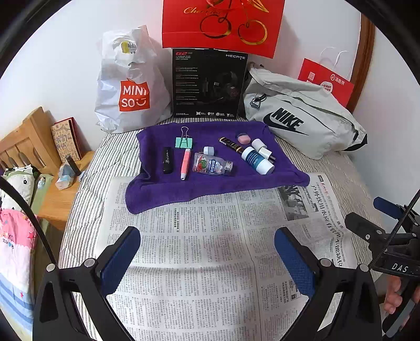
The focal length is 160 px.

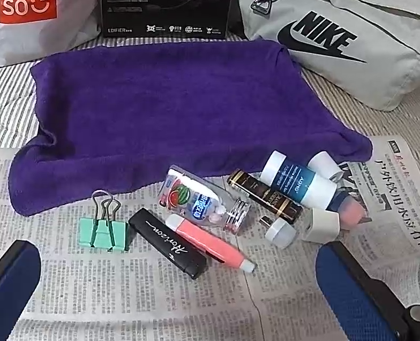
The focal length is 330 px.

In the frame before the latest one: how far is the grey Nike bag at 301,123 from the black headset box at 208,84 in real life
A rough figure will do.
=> 0.29 m
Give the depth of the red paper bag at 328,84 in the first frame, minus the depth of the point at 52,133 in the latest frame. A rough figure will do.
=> 0.06 m
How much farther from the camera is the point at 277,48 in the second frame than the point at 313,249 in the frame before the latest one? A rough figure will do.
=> 0.22 m
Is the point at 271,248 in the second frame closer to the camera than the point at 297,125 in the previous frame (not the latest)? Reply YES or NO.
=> YES
